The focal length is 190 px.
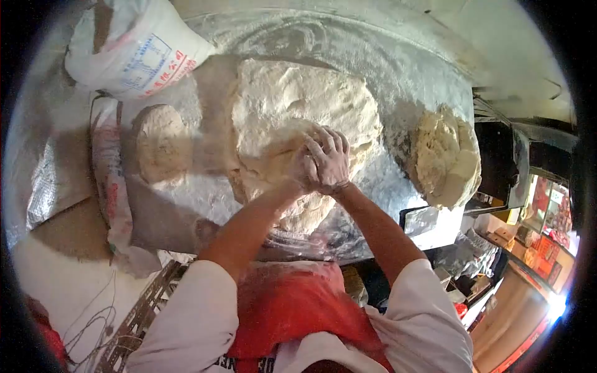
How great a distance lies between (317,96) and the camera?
1.280 ft

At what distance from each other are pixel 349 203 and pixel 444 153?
377 mm

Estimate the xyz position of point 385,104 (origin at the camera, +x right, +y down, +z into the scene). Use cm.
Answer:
(27.2, -25.0, 47.8)

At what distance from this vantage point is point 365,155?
0.497m

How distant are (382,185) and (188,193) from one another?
1.910 feet

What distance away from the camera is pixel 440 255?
53.30 inches

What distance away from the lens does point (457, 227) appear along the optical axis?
0.613 m

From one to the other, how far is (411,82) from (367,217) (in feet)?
1.564

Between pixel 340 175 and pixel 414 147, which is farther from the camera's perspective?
pixel 414 147

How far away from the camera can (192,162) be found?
47.9 centimetres

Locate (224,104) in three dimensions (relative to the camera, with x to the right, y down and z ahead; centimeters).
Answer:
(-18.6, -22.9, 45.3)

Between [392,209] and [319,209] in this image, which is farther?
[392,209]

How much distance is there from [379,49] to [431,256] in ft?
5.848

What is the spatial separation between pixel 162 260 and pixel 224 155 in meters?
0.821

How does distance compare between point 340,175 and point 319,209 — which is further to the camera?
point 319,209

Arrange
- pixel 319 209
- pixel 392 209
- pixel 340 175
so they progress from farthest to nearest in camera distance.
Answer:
pixel 392 209, pixel 319 209, pixel 340 175

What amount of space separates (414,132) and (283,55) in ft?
1.511

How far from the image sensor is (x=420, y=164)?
19.46 inches

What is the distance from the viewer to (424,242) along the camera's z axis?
599mm

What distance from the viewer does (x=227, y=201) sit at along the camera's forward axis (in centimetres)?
50.7

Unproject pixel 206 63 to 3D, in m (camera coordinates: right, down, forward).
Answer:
(-0.250, -0.361, 0.415)

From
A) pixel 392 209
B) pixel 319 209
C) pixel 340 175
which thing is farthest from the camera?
pixel 392 209

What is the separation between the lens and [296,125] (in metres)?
0.417
